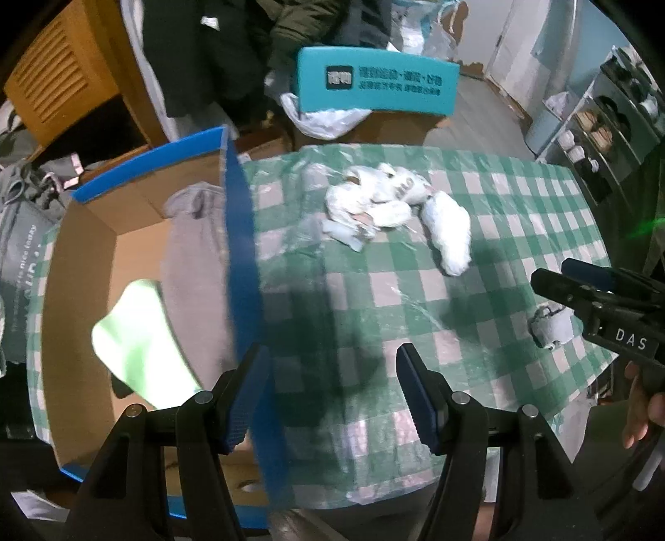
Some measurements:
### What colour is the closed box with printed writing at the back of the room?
It is teal.

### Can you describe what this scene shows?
Black gripper jaws reach over a table with a checked plastic cover, where a box holding some fabric items stands beside a few bundled white pieces. Another black gripper device comes in from the right with a hand near it. Behind the table are hanging clothes, a closed box and a rack of shoes.

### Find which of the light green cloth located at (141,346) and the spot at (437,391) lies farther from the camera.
The light green cloth located at (141,346).

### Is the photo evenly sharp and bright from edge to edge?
No, the corners are dark and the view is bent by a wide-angle lens.

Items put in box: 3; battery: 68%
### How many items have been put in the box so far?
3 items have been put in the box.

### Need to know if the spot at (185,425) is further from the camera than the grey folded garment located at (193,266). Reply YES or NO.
NO.

